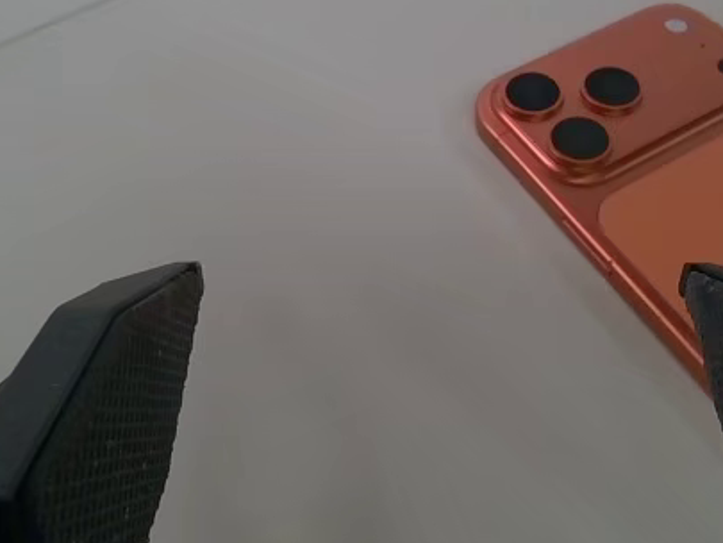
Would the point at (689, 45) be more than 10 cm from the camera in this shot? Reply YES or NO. YES
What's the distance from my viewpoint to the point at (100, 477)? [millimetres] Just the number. 69
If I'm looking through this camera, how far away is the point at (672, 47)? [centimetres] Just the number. 19.2
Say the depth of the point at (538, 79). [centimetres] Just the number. 18.8
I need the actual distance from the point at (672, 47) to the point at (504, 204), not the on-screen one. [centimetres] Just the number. 6.7
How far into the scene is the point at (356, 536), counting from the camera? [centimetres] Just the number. 11.9
